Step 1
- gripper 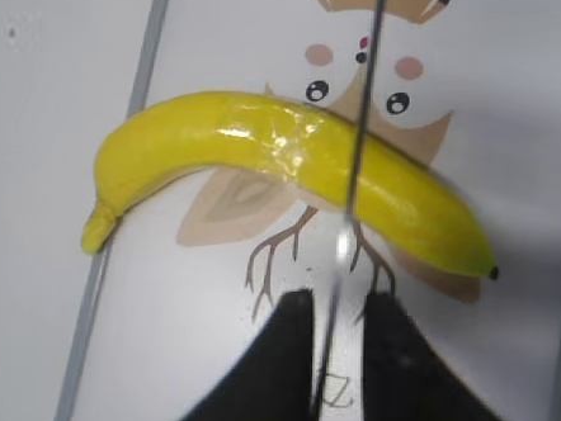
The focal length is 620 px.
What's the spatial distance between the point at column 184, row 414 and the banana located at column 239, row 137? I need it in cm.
13 cm.
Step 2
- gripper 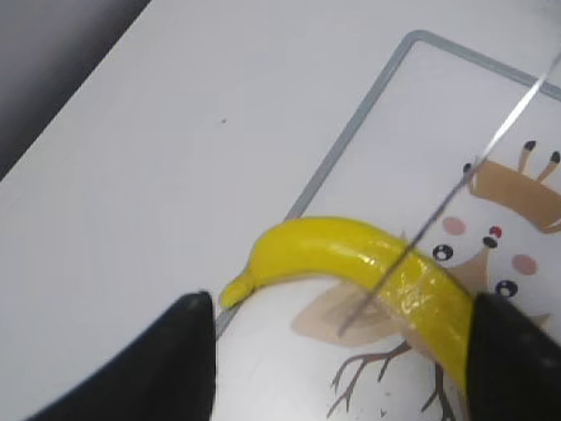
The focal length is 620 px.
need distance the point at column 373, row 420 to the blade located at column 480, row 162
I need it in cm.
15 cm.
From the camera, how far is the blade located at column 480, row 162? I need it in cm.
34 cm.
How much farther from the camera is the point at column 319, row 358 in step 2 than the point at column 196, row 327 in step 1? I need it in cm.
5 cm.
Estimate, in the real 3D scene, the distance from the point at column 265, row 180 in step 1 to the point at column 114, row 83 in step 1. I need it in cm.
9 cm.
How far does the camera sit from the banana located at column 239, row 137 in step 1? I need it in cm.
26 cm.
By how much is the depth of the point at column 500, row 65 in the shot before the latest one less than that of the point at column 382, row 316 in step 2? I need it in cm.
8 cm.
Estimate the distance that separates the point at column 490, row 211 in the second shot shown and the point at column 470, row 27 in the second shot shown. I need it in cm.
12 cm.
